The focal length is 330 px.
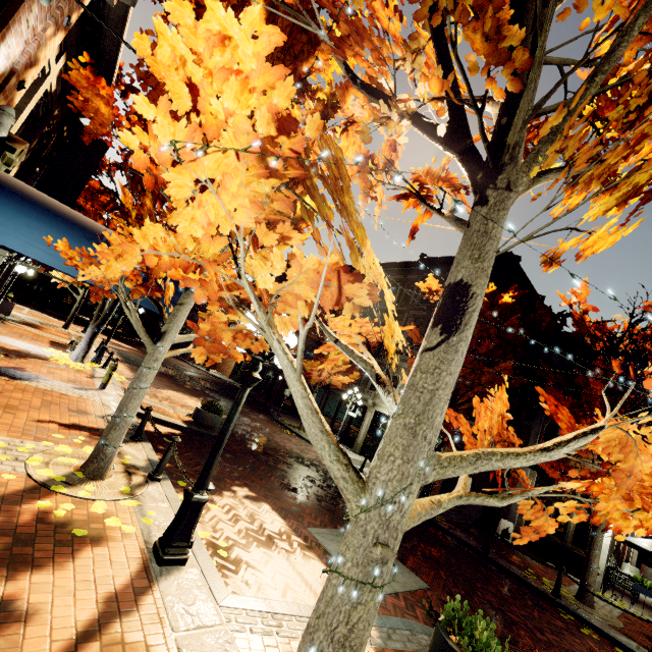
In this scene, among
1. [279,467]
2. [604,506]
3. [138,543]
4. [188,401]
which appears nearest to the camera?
[604,506]

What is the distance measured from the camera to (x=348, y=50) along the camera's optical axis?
229 cm

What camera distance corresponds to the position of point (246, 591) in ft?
14.9

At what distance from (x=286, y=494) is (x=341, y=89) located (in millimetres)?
9128

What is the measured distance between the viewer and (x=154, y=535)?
15.3ft

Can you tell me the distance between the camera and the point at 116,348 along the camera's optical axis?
928 inches

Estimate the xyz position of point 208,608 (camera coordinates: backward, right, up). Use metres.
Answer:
(-3.77, -1.36, -3.27)

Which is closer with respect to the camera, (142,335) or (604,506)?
(604,506)

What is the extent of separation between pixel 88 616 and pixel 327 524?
19.1 feet

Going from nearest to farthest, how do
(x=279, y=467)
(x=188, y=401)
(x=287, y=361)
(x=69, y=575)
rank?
(x=287, y=361), (x=69, y=575), (x=279, y=467), (x=188, y=401)

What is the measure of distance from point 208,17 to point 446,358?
6.15ft

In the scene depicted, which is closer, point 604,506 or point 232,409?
point 604,506

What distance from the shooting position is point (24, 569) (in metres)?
3.33

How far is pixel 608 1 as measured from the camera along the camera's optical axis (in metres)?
1.72

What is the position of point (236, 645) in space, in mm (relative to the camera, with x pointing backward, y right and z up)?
(-3447, -943, -3377)

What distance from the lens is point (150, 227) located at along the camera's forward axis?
4.26 ft

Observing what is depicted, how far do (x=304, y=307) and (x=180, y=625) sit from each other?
4029 millimetres

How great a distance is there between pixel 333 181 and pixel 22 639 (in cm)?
453

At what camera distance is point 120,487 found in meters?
5.50

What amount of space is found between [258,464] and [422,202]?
32.0 feet

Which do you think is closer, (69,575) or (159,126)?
(159,126)

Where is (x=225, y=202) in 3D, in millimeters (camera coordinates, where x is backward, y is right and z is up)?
(-1266, -390, 481)

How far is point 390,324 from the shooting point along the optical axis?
2871 mm
